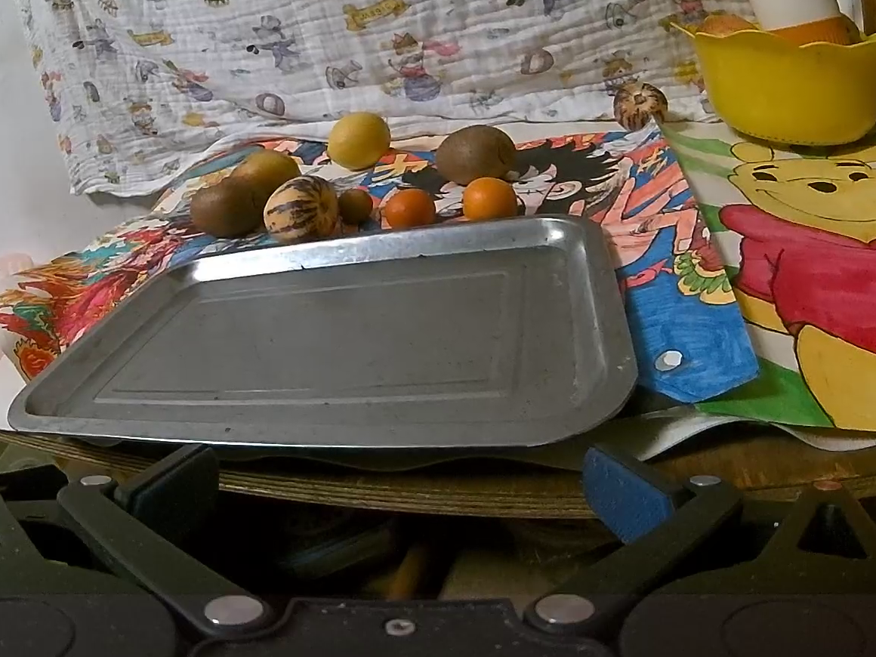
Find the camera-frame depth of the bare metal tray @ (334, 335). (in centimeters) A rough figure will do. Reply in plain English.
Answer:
The bare metal tray @ (334, 335) lies at roughly 33 cm from the camera.
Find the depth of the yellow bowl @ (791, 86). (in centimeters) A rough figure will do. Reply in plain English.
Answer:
The yellow bowl @ (791, 86) lies at roughly 32 cm from the camera.
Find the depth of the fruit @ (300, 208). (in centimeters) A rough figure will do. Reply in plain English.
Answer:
The fruit @ (300, 208) lies at roughly 40 cm from the camera.
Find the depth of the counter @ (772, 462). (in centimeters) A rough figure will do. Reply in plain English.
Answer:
The counter @ (772, 462) lies at roughly 17 cm from the camera.
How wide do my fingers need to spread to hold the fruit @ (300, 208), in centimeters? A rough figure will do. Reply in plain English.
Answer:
In reality, the fruit @ (300, 208) is 6 cm wide.
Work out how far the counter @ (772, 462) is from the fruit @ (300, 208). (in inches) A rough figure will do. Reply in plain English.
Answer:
Between the counter @ (772, 462) and the fruit @ (300, 208), the distance is 13 in.
